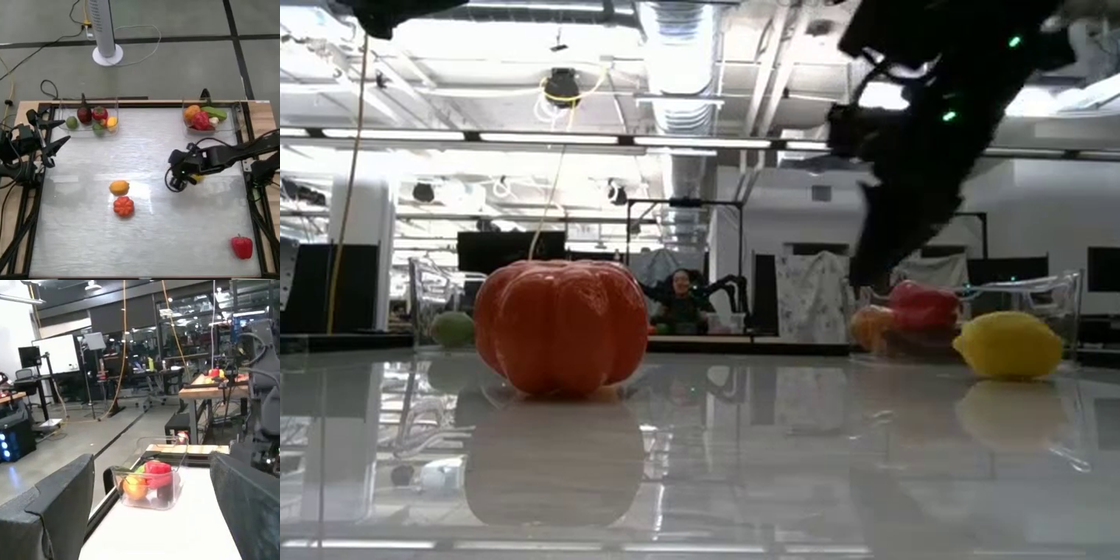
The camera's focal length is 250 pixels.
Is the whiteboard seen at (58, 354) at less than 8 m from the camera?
yep

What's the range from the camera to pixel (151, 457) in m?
That's 0.91 m.

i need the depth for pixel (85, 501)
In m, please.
About 0.09 m.

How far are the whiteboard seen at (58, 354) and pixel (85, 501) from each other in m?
My estimate is 4.91 m.

